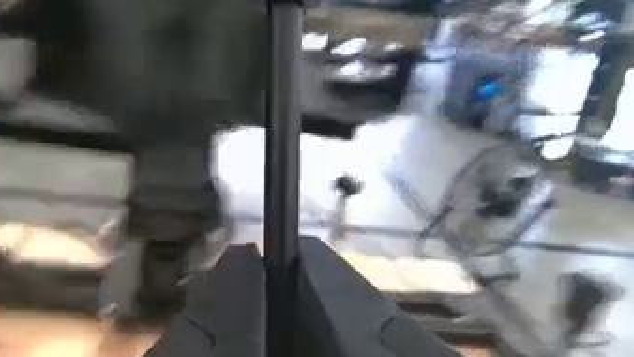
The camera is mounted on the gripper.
The range from the camera to the slim black candle stick holder at pixel column 276, row 44 is 9.8 cm.
Depth-wise, of the spot at column 567, row 12 and the spot at column 293, row 273, the nearer is the spot at column 293, row 273.
Relative to the camera, the spot at column 574, row 156 is deeper than the spot at column 81, row 301 by 389.7 cm.
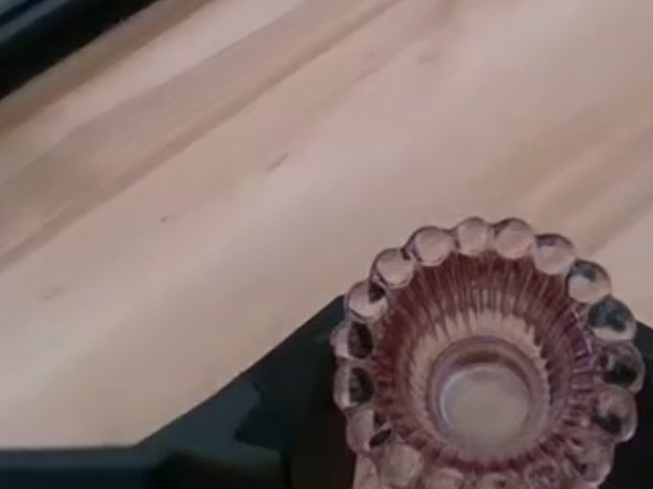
The range from the camera to the spot at column 417, row 178 is 18.9 cm.
Depth-wise, of the spot at column 30, row 32 and the spot at column 648, row 442, the nearer is the spot at column 648, row 442.
Relative to the camera, the spot at column 312, row 12 is deeper than the spot at column 565, row 107 by 3.8 cm.
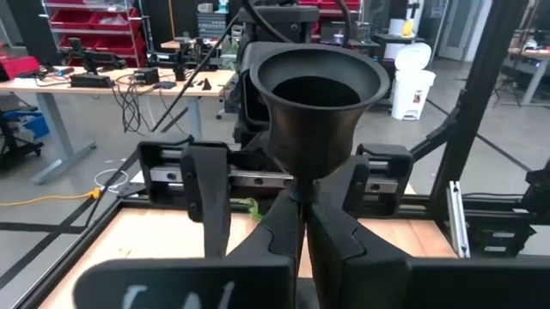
The range from the camera to the spot at column 417, row 49 is 348.1 cm.
Depth-wise, of the slim black candle stick holder at pixel column 320, row 94 and the spot at column 155, row 244, the nearer is the slim black candle stick holder at pixel column 320, row 94.
Relative to the camera, the spot at column 499, row 51 is deeper than the cup at pixel column 300, row 190 by 35.3 cm.
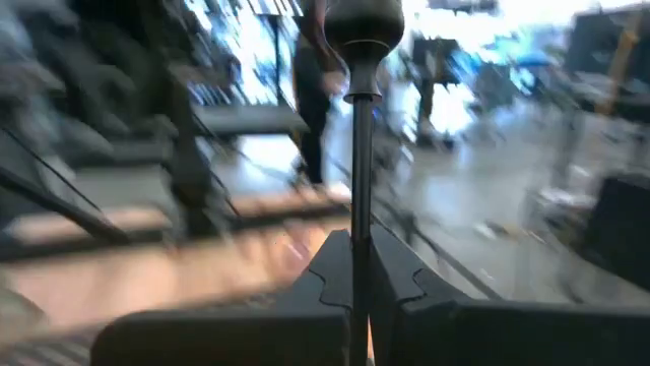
The range from the camera to the slim black-stemmed holder at pixel column 360, row 132 is 9.8 cm.
Depth-wise, of the spot at column 438, row 187 and the spot at column 452, row 27, the nearer is the spot at column 438, row 187.
Relative to the camera, the spot at column 154, row 209 is deeper than the spot at column 80, row 307 by 28.3 cm.
